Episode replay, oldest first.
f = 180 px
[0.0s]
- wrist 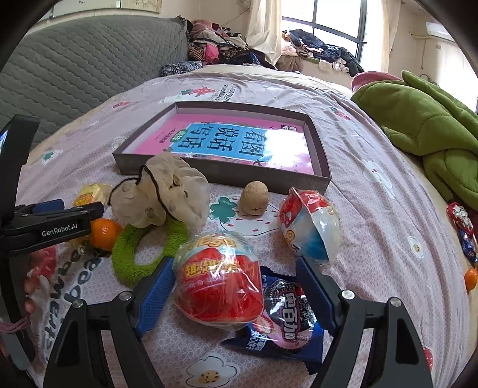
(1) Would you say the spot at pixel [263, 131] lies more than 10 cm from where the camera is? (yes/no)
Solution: Yes.
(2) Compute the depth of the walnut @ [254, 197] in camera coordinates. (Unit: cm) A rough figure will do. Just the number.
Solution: 17
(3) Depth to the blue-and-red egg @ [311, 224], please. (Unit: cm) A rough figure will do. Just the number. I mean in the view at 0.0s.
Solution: 13
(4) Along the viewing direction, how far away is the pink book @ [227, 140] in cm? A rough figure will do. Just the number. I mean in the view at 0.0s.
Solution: 29
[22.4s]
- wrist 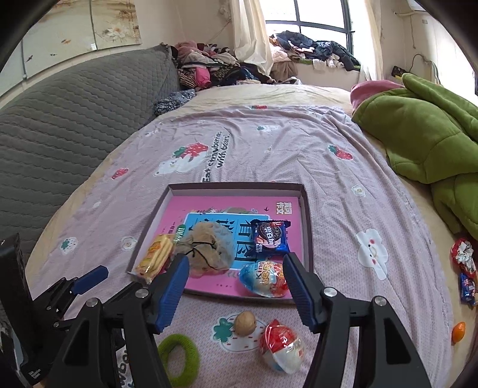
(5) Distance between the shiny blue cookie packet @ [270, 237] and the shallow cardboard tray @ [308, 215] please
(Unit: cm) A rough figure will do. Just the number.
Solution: 8
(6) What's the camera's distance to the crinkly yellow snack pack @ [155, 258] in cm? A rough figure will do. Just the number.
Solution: 27
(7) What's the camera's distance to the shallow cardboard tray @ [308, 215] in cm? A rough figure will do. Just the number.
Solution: 30
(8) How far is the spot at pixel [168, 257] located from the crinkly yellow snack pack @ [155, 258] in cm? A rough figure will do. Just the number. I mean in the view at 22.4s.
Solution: 3
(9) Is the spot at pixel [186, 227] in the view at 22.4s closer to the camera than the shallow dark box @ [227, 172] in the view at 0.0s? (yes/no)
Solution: No.
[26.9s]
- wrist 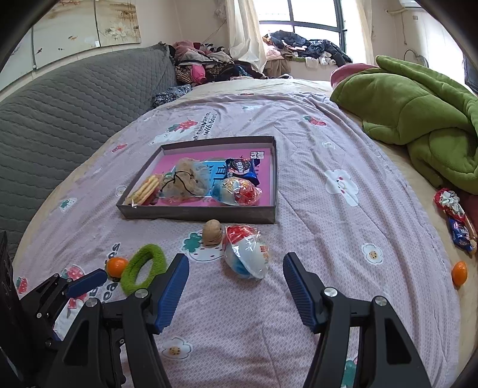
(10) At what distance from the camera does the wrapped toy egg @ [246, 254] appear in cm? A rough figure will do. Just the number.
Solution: 19
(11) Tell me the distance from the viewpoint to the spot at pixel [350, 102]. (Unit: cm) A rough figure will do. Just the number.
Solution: 52
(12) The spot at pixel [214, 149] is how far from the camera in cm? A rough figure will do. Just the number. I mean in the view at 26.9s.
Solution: 44
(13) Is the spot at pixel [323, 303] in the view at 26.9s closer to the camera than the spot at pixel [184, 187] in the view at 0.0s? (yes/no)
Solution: Yes.
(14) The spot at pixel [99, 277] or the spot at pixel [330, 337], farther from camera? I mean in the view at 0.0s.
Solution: spot at pixel [99, 277]
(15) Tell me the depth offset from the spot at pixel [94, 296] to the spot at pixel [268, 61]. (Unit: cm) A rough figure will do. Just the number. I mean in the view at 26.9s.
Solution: 167
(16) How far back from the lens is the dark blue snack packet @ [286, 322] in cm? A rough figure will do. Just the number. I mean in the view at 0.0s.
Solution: 10
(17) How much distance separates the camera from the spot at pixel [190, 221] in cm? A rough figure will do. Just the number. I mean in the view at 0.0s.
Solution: 14
